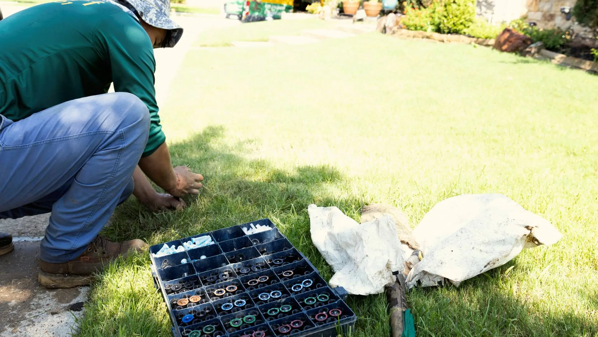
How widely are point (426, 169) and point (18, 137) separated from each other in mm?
2853

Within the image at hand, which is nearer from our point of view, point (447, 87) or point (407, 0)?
point (447, 87)

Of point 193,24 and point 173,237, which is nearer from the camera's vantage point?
point 173,237

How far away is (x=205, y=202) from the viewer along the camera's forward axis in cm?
317

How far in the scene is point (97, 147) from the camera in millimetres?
2166

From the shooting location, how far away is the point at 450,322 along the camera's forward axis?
203 centimetres

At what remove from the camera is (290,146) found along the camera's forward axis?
4.49 m

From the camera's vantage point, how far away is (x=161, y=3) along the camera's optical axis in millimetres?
2586

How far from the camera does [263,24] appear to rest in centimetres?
1838

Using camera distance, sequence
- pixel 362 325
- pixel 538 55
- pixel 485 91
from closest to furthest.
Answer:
pixel 362 325, pixel 485 91, pixel 538 55

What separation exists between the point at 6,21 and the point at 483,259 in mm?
2486

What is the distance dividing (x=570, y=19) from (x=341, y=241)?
12.1 m

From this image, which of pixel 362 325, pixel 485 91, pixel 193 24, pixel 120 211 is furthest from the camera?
pixel 193 24

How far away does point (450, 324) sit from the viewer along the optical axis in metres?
2.01

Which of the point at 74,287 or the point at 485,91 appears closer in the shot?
the point at 74,287

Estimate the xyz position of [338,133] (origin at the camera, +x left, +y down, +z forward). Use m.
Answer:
(-0.40, -0.36, 4.94)

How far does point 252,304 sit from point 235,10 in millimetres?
24760

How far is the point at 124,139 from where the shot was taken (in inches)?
86.3

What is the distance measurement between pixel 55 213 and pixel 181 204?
0.91m

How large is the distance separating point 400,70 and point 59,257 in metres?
7.55

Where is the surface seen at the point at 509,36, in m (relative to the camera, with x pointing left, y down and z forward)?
(-4.68, -2.94, 10.80)

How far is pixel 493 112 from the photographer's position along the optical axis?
5863mm

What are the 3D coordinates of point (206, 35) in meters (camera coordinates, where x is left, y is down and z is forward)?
(2.90, -4.14, 15.20)
